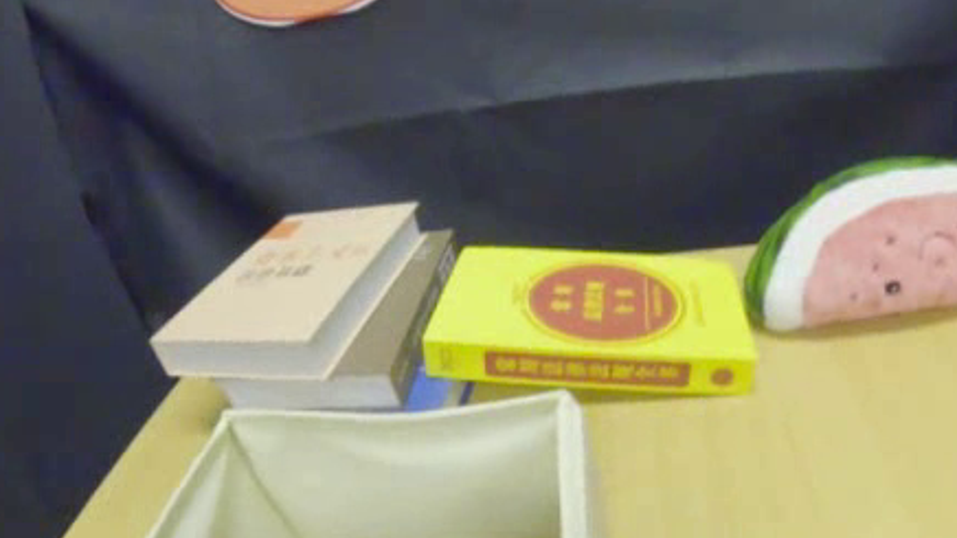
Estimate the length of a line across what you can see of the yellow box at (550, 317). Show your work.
Actual span: about 26.5 cm
Edges: (432, 310), (750, 330)
Span in the image = sqrt((750 - 432)^2 + (330 - 310)^2) = 319 px
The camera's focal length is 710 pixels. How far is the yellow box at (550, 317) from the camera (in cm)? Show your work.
Depth = focal length * actual span / span in the image = 710 * 26.5 / 319 = 59.0 cm
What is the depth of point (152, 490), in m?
0.476
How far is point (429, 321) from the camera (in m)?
0.622
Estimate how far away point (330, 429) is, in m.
0.314
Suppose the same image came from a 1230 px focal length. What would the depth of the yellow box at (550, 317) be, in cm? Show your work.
Depth = focal length * actual span / span in the image = 1230 * 26.5 / 319 = 102.2 cm
